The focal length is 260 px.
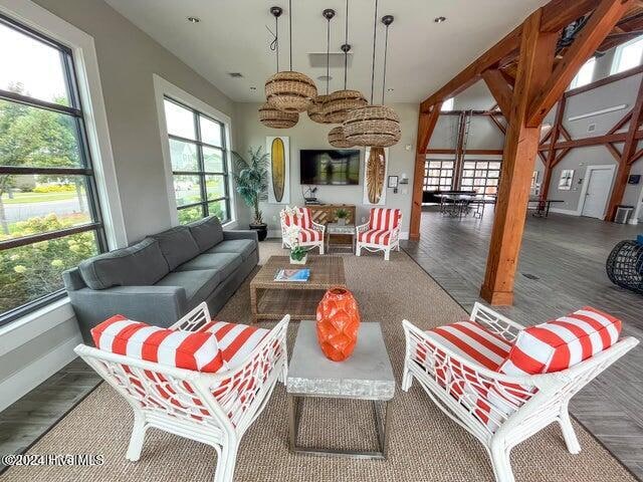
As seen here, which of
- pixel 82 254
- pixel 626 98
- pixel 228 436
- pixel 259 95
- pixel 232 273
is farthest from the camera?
pixel 626 98

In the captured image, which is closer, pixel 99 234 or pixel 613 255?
pixel 99 234

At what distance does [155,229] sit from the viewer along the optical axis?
10.2 ft

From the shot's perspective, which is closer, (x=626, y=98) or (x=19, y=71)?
(x=19, y=71)

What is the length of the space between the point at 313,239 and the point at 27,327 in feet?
11.2

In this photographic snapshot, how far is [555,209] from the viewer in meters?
10.7

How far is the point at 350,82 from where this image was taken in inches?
170

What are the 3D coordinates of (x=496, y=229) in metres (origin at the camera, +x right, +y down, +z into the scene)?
(1.96, -0.13, 2.89)

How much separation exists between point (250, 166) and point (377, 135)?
176 inches

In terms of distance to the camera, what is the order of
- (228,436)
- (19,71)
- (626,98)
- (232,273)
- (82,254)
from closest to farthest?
(228,436) → (19,71) → (82,254) → (232,273) → (626,98)

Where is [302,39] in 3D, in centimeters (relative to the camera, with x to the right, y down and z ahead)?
(-21, -230, 296)

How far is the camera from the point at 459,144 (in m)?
11.5

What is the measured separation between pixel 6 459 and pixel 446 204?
12.7m

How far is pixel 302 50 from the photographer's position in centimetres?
321

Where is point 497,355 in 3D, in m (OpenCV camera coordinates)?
(1.01, 0.66, 1.48)

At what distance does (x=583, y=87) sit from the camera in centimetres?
894

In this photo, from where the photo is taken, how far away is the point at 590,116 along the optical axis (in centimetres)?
890

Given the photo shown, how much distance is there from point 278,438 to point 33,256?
7.23ft

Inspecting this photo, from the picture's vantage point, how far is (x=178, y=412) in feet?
3.80

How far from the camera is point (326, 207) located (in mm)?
5645

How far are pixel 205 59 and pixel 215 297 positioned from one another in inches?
127

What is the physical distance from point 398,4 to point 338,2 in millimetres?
548

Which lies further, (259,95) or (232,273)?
(259,95)
